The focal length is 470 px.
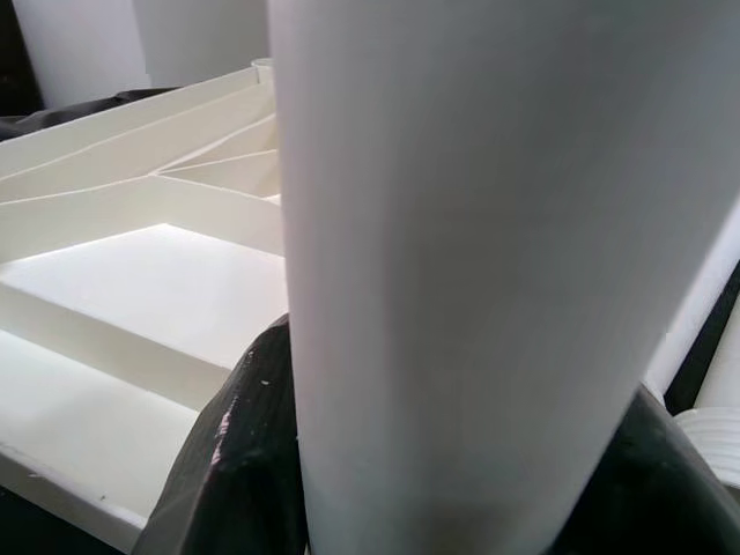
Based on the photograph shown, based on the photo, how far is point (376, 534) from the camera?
0.06 m

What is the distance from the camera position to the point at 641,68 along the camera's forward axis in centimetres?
4.1

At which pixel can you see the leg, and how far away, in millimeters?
[463, 231], 48 millimeters

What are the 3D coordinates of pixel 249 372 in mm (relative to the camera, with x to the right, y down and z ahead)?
(-16, 14, 64)

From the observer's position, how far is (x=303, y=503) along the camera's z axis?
0.198 ft

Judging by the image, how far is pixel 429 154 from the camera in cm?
4.6

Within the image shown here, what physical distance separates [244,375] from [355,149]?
0.114 ft

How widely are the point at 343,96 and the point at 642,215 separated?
0.03m

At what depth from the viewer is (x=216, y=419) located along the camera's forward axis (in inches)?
2.33

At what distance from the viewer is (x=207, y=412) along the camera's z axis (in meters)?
0.06

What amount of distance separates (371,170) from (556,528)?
50 mm

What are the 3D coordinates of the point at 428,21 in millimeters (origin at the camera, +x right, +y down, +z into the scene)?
(5, -22, 41)

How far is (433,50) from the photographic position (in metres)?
0.04

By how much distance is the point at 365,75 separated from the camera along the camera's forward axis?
0.04m
